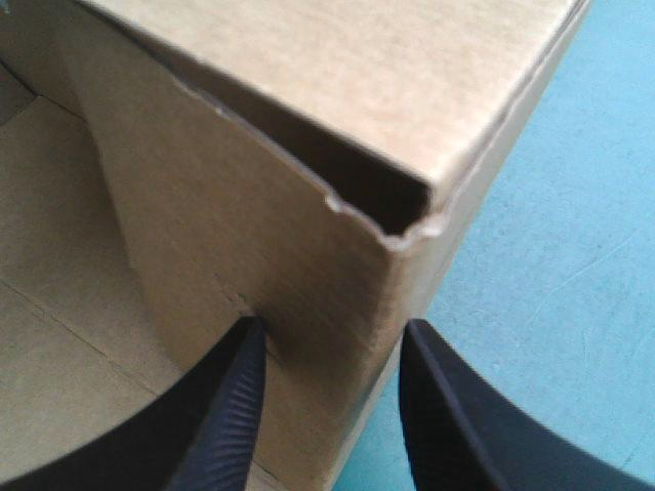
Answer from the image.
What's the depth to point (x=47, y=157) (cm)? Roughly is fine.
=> 31 centimeters
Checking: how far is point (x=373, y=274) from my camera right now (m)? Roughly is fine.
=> 0.08 meters
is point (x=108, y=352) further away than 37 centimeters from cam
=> no
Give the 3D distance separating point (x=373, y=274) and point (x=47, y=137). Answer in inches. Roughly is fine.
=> 12 inches
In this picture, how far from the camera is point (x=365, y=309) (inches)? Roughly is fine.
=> 3 inches
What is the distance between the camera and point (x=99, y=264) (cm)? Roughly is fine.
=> 28 centimeters
